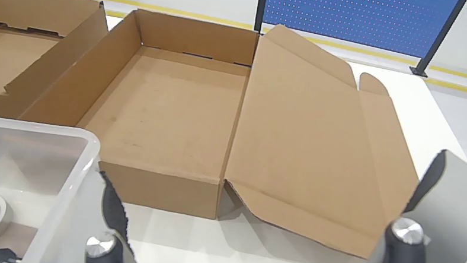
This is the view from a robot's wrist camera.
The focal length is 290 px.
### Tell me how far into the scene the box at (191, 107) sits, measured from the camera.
16.4in from the camera.

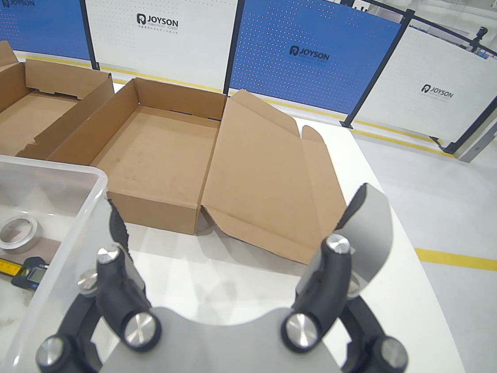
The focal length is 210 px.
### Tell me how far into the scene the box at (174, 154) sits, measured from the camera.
16.2in from the camera.

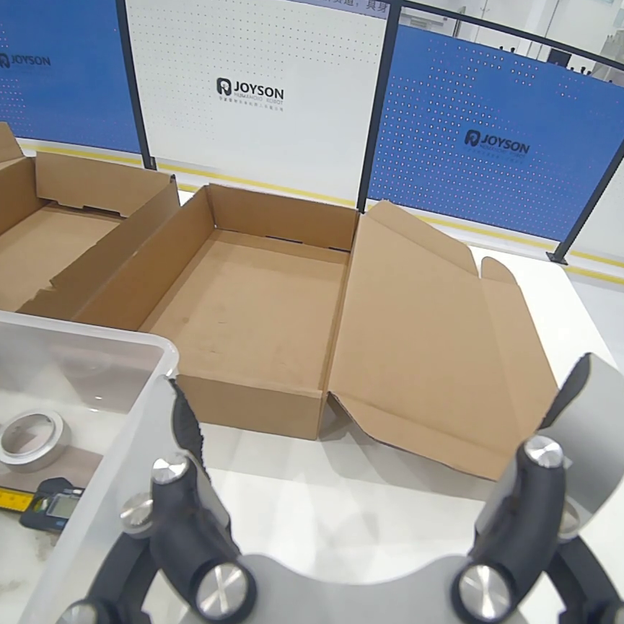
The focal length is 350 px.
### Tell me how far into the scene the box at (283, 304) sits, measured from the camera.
16.4in from the camera.

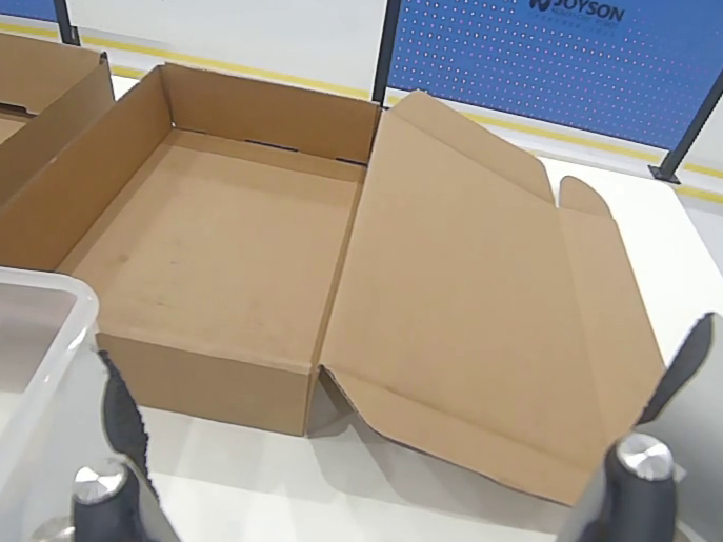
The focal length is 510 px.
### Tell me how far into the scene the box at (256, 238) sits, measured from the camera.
16.4in from the camera.

